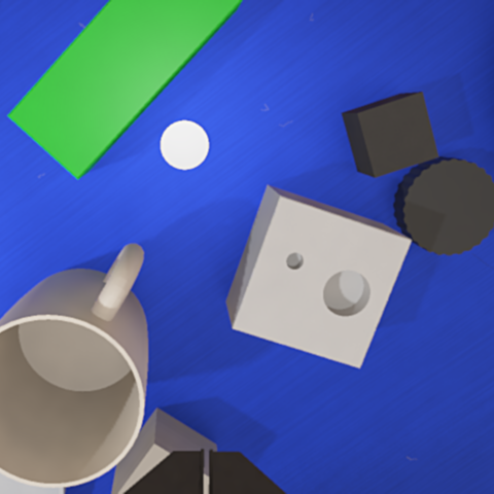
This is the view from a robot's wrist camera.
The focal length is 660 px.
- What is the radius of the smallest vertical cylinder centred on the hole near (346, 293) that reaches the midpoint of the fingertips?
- ~7.7 cm
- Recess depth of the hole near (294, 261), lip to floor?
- ~0.7 cm
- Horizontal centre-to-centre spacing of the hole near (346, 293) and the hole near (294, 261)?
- ~2.9 cm
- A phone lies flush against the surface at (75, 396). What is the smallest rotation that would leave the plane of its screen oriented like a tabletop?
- ~86 degrees
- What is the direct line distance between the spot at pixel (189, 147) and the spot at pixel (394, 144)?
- ~10.0 cm
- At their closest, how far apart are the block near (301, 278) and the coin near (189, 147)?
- ~3.5 cm
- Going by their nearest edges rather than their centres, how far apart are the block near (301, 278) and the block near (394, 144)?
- ~2.1 cm
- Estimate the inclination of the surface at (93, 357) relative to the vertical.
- ~90 degrees
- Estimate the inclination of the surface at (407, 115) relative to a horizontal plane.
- ~0 degrees
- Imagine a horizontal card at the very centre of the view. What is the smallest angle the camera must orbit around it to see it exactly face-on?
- ~13 degrees
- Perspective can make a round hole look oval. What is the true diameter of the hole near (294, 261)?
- ~0.8 cm
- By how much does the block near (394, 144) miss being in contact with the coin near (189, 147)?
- ~6.9 cm
